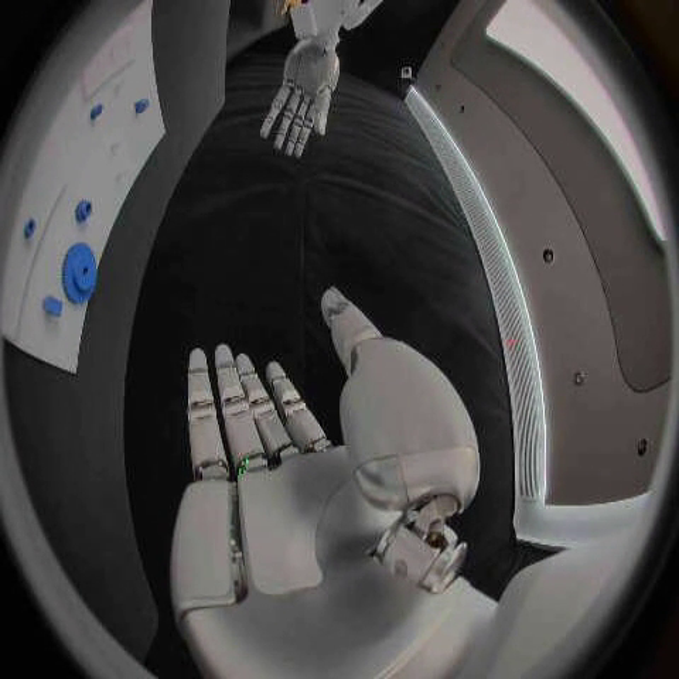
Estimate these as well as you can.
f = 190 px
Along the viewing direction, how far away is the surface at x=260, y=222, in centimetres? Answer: 66.0 cm.
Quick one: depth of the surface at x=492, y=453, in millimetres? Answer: 780 mm.
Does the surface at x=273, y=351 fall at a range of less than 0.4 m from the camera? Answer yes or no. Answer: No.
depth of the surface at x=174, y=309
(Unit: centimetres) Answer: 50.0 cm.
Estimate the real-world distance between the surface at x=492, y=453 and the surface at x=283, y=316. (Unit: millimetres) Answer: 1218 mm.
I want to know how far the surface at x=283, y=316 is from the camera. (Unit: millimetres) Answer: 615 mm.
